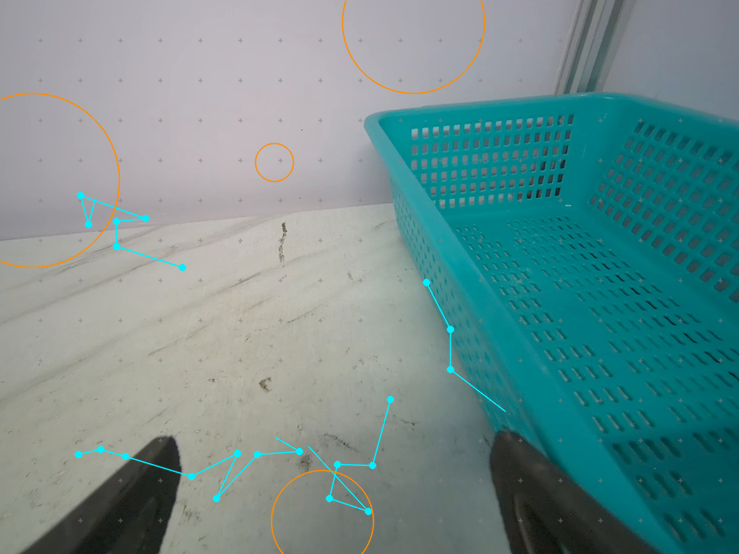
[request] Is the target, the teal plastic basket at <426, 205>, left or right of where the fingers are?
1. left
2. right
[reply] 2. right
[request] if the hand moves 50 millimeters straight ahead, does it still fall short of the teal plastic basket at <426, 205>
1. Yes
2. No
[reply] 1. Yes
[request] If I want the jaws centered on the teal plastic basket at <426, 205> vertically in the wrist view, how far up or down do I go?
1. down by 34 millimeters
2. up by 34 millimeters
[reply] 2. up by 34 millimeters
